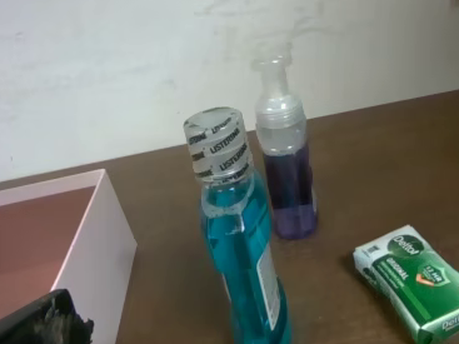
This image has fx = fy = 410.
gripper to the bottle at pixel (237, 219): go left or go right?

Left.

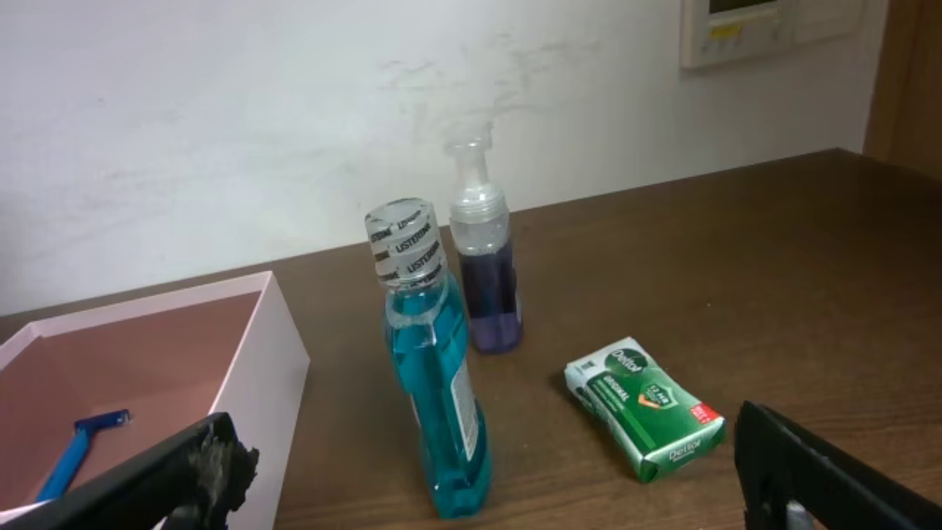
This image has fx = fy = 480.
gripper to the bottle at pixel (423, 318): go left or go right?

Left.

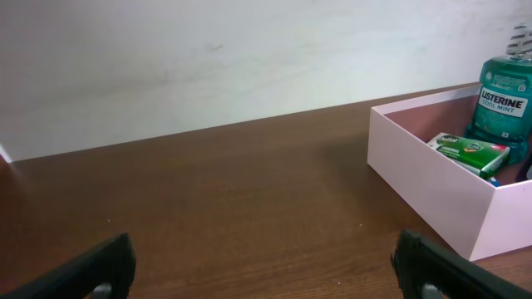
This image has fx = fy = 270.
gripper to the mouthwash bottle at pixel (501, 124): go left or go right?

Right.

